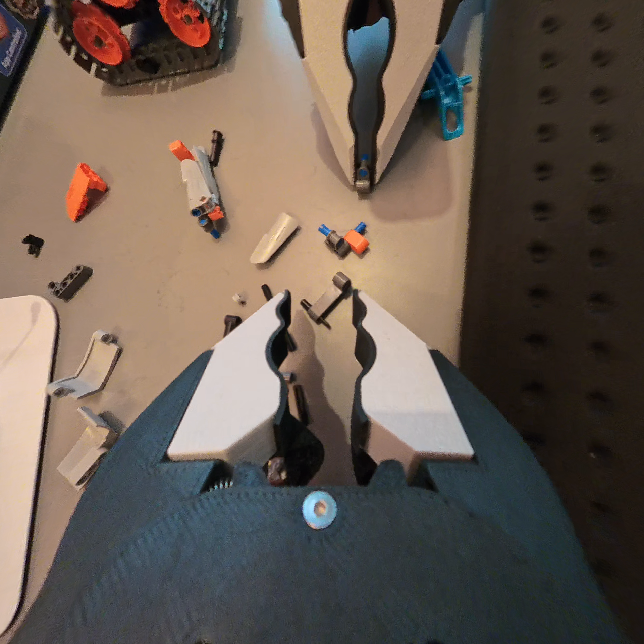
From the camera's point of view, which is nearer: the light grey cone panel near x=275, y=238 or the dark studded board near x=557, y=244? dark studded board
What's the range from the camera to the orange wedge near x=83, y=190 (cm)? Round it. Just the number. 21
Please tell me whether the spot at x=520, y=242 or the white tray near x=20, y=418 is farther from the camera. white tray near x=20, y=418
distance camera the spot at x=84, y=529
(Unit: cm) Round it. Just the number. 5
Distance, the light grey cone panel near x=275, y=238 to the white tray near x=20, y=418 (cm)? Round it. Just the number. 22
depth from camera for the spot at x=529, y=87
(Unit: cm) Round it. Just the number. 14
